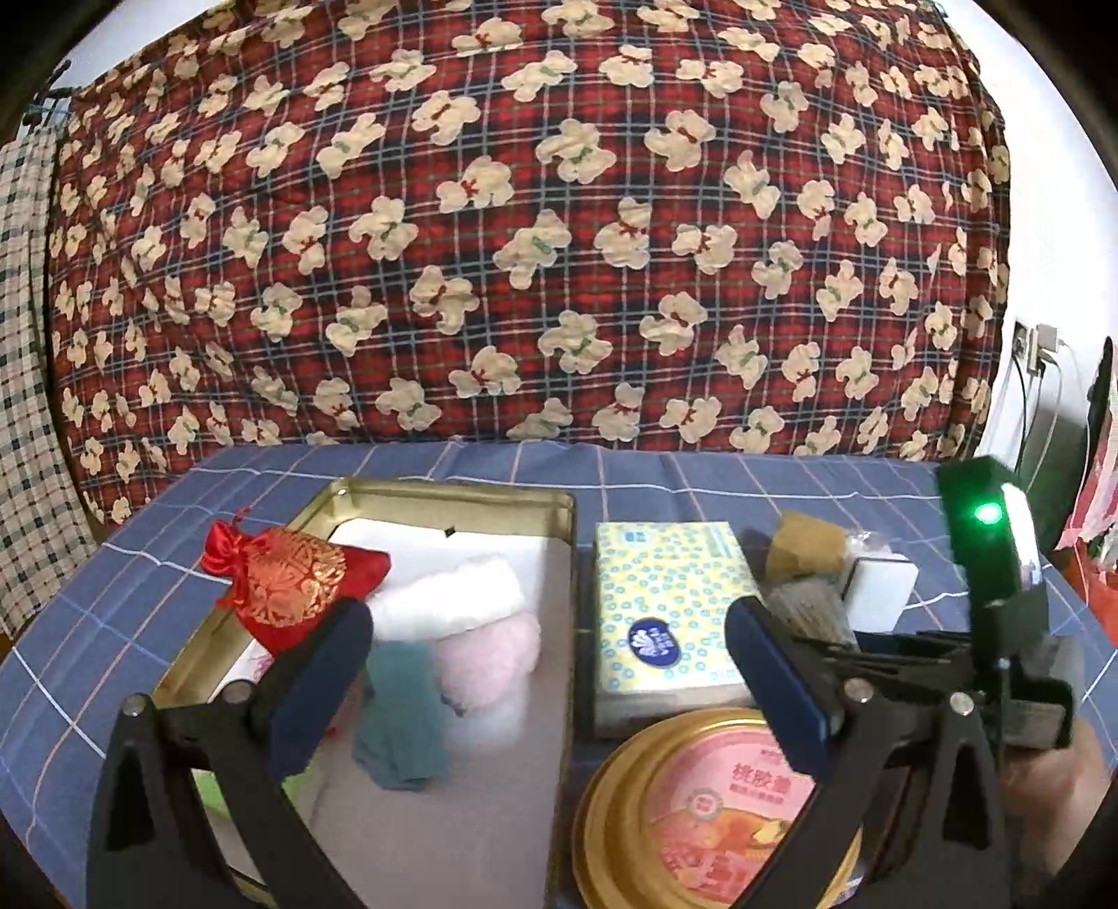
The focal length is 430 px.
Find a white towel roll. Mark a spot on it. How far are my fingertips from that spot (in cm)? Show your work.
Where the fingertips would meet: pixel (546, 589), depth ~ 13.1 cm
White towel roll: pixel (448, 595), depth ~ 20.0 cm
Forward = object depth - fingertip depth = 20.0 - 13.1 = 6.9 cm
Right of the fingertips ~ -4.8 cm
Down from the fingertips ~ 2.3 cm
Distance = sqrt(forward**2 + right**2 + down**2) = sqrt(6.9**2 + (-4.8)**2 + 2.3**2) = 8.7 cm
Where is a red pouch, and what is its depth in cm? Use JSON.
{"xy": [294, 581], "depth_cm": 17.2}
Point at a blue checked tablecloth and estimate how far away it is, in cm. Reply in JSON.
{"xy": [490, 462], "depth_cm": 45.7}
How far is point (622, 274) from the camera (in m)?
0.399
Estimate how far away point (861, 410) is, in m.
0.475
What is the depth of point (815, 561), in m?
0.254
